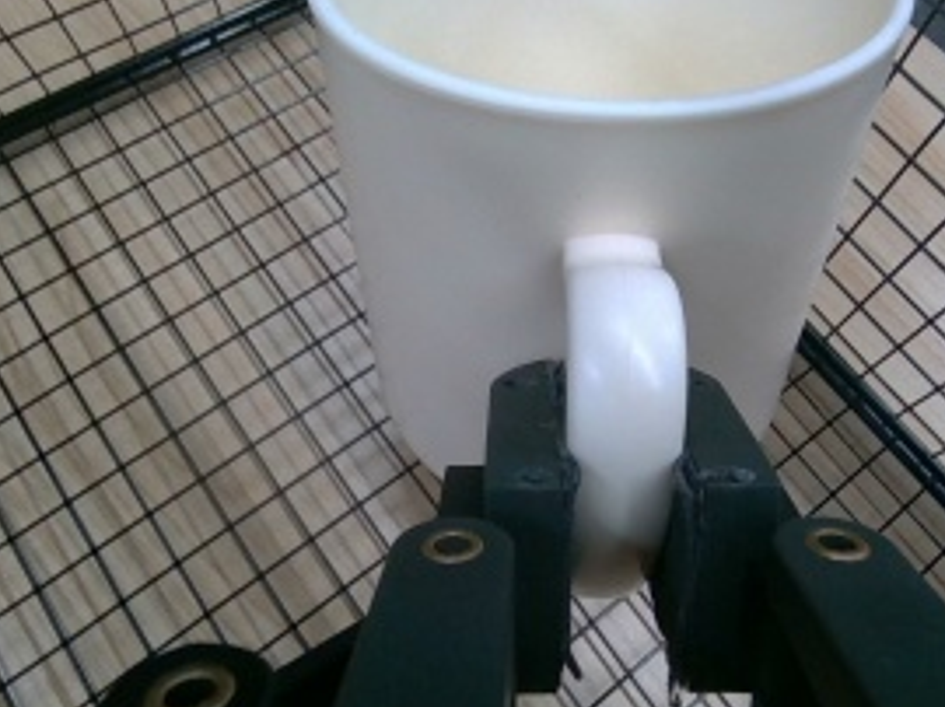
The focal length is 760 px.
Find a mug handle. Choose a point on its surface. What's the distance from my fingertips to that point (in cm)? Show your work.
Where the fingertips would meet: pixel (597, 425), depth ≈ 11.2 cm
Mug handle: pixel (628, 344), depth ≈ 7.8 cm
Forward = object depth - fingertip depth = 7.8 - 11.2 = -3.4 cm
Right of the fingertips ≈ 0.0 cm
Down from the fingertips ≈ -1.0 cm
Distance = sqrt(forward^2 + right^2 + down^2) = sqrt((-3.4)^2 + 0.0^2 + (-1.0)^2) = 3.5 cm
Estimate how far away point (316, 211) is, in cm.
20.1
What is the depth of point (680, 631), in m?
0.08
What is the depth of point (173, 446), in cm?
17.5
